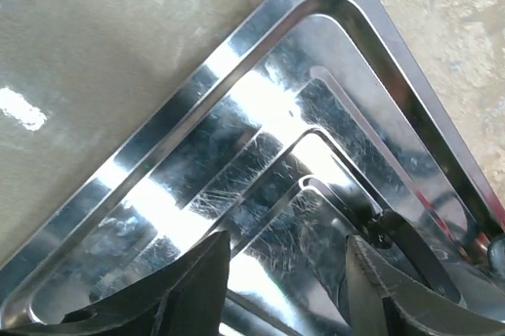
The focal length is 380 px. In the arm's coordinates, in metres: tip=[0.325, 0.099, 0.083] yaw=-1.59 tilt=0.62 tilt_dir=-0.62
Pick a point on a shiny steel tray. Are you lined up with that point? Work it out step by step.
Shiny steel tray: pixel (312, 121)
Spot straight below the gripper: (244, 183)
Gap right in the image: about 0.040 m
Gap up in the image: about 0.032 m
Image right, in the arm's axes = (cos(yaw), sin(yaw)) = (cos(-1.59), sin(-1.59)) = (-0.019, -1.000)
Image up, in the arm's axes = (-sin(yaw), cos(yaw)) = (1.000, -0.019)
Move = gap right * image right + gap up * image up = 0.040 * (-0.019, -1.000) + 0.032 * (1.000, -0.019) = (0.031, -0.041) m
New position = tip + move = (0.325, 0.099) + (0.031, -0.041) = (0.356, 0.058) m
Distance to move = sqrt(0.031^2 + (-0.041)^2) = 0.051 m
Lined up (within 0.02 m)? 0.051 >= 0.02, so no
